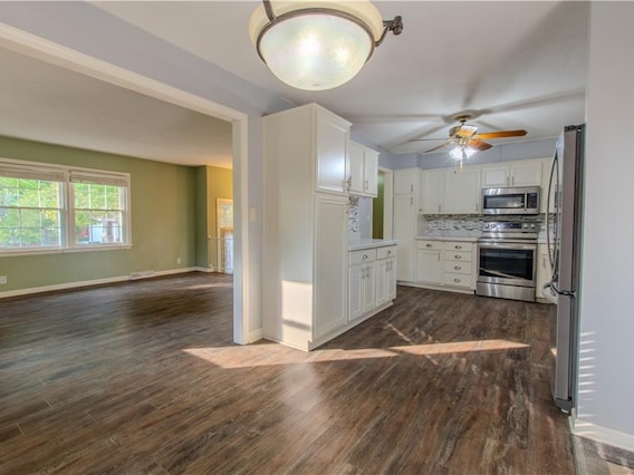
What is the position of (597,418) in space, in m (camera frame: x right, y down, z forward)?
(1.51, 0.98, 1.79)

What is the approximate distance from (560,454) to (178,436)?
2.01 m

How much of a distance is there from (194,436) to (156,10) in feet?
8.37

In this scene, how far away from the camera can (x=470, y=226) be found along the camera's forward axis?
581 cm

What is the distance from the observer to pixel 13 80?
2.87 m

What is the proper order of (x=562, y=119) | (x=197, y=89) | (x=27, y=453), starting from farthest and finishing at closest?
(x=562, y=119)
(x=197, y=89)
(x=27, y=453)

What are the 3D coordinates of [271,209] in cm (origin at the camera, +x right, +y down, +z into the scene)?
(-44, -28, 314)

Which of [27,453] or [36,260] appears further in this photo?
[36,260]

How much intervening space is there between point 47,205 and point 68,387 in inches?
172

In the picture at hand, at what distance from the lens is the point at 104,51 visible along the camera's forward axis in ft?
6.57

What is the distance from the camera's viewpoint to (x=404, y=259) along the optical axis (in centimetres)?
588

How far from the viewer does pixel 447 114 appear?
3922 millimetres

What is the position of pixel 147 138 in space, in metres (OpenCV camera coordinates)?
(-2.62, -1.53, 4.93)

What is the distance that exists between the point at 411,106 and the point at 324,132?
133 cm

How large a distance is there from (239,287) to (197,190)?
5.24 metres

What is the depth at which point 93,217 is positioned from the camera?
5.89 m

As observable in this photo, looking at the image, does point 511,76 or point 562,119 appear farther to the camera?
point 562,119

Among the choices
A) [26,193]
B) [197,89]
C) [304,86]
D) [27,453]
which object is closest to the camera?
[304,86]

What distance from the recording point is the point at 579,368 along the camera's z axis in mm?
1852

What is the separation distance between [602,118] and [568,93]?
202 cm

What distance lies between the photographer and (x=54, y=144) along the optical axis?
17.2ft

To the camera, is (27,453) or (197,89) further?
(197,89)

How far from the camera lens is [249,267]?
3.08 m
